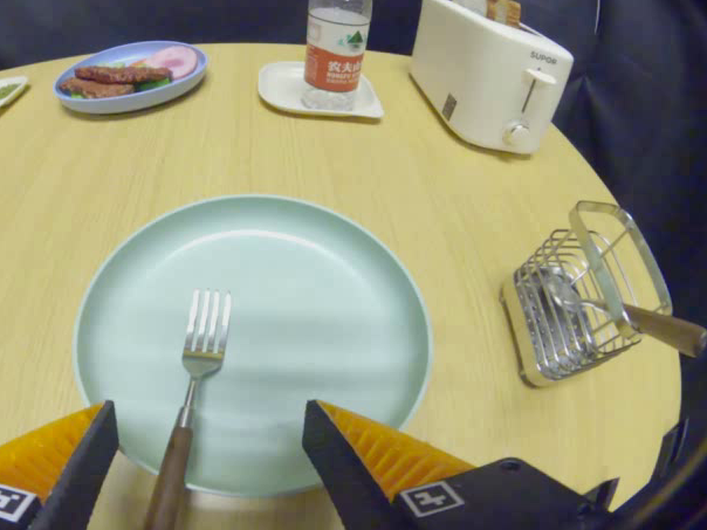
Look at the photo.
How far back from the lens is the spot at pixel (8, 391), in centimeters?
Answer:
13.8
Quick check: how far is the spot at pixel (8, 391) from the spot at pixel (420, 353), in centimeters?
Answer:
24.5
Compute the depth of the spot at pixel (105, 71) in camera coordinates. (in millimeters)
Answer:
311
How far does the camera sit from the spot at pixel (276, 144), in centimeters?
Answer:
33.2
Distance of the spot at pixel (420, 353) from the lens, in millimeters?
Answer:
213
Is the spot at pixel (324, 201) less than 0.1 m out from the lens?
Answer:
no
